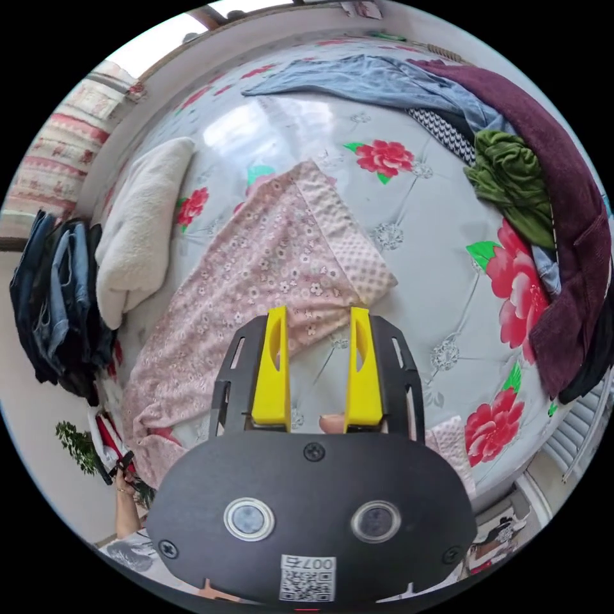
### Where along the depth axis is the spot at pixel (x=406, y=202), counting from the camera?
approximately 0.178 metres

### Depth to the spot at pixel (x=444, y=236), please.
approximately 0.167 metres

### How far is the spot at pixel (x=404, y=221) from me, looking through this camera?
approximately 0.179 metres

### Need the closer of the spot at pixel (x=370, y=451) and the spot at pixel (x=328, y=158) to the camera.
the spot at pixel (x=370, y=451)

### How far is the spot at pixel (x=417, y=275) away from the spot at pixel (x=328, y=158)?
approximately 0.205 metres

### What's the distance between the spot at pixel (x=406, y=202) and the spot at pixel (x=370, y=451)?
approximately 0.246 metres

